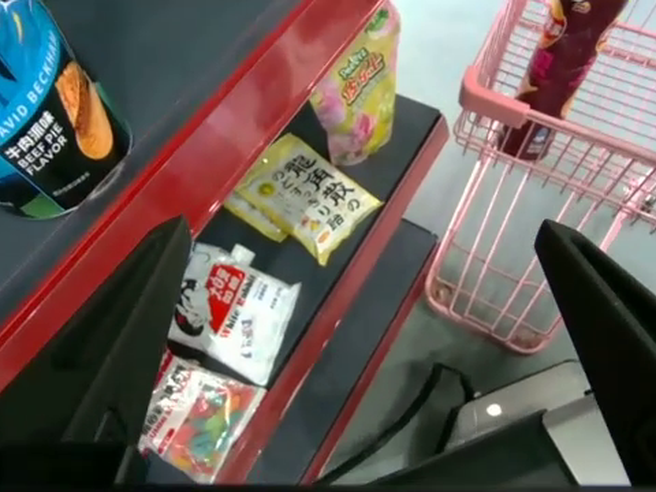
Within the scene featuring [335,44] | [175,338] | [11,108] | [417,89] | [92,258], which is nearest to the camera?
[11,108]

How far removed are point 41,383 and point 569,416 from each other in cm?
33.9

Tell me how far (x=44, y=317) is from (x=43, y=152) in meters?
0.066

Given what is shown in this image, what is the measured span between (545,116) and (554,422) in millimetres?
294

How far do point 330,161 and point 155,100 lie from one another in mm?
487

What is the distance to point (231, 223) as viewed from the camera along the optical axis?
652mm

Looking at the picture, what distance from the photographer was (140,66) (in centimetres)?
21.9

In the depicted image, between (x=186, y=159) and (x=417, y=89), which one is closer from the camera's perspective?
(x=186, y=159)

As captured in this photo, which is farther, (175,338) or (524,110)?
(175,338)

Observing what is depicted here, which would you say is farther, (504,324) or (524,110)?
(504,324)

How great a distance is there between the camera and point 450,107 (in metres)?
1.387

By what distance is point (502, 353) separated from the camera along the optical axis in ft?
3.350

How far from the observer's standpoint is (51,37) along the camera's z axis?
149mm

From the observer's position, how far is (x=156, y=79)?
0.697 ft

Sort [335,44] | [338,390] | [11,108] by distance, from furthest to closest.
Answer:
[338,390] > [335,44] > [11,108]

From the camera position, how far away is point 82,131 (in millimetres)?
166

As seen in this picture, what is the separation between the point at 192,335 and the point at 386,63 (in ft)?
1.437

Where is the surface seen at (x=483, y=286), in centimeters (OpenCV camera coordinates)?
(36.8, 9.8, 105.4)

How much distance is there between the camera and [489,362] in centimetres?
101.6

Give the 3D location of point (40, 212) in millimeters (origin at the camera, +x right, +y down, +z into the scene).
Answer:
(-117, -13, 181)

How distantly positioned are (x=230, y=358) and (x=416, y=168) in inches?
15.21

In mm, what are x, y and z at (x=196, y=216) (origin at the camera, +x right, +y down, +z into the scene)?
(-64, -14, 217)

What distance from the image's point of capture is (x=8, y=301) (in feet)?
0.571
